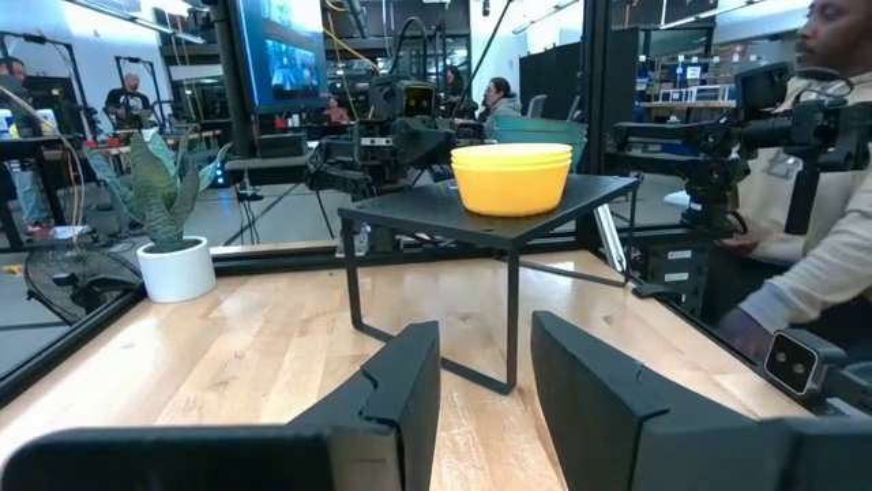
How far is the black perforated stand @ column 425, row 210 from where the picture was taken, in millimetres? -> Roughly 455 millimetres from the viewpoint.
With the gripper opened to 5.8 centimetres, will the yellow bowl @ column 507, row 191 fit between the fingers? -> Yes
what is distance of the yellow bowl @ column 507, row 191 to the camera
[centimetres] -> It's 40.8 centimetres away.
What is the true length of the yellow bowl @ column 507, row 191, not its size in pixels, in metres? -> Around 0.101 metres long.
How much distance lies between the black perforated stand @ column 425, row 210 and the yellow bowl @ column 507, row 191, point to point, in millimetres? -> The distance is about 91 millimetres.
